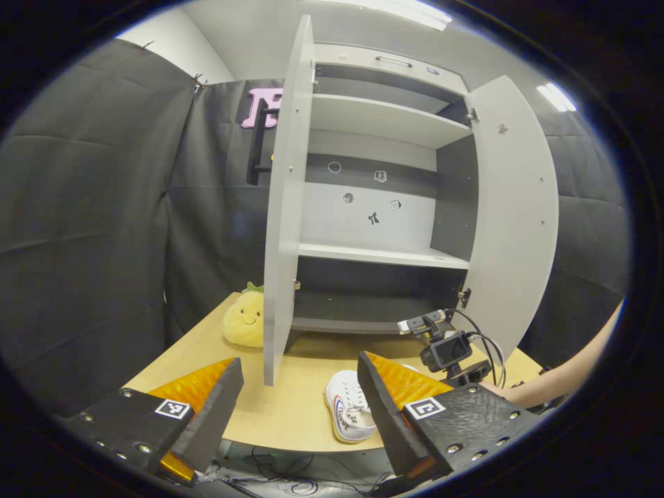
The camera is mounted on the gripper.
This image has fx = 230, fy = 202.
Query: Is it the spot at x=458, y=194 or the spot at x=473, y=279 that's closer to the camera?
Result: the spot at x=473, y=279
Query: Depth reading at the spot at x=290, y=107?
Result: 216 millimetres
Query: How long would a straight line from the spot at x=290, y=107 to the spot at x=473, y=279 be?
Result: 626 millimetres
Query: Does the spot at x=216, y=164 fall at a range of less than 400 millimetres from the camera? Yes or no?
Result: no
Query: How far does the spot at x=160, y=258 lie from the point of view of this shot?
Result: 779 millimetres
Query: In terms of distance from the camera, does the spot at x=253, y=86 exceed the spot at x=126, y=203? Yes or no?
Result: yes
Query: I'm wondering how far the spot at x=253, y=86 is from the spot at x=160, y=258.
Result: 1094 millimetres
